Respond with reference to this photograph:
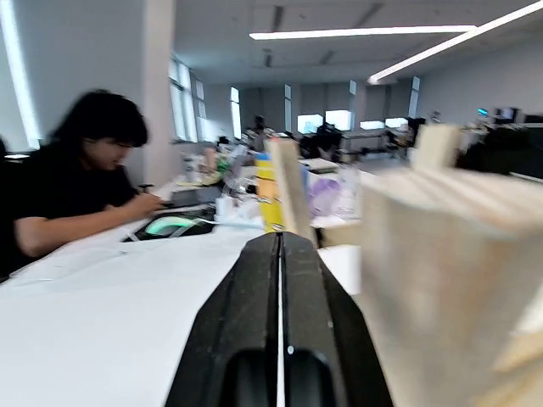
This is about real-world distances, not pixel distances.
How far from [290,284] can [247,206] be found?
656 millimetres

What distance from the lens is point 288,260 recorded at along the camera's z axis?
0.235 feet

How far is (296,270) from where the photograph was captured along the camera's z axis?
0.068m

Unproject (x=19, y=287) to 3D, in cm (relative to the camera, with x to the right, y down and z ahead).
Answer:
(-48.9, 12.4, 48.4)

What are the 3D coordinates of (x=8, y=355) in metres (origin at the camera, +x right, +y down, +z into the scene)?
(-0.339, 0.169, 0.315)

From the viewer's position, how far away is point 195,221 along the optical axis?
2.558 feet

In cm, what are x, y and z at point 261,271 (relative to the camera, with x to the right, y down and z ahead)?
(-0.4, 1.3, 6.8)

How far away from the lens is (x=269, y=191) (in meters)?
0.556

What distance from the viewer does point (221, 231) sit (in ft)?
2.326

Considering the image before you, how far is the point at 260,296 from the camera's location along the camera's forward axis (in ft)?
0.200

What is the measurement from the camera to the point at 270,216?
0.578 metres

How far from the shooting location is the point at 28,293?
0.461 m

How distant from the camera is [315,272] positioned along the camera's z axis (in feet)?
0.220
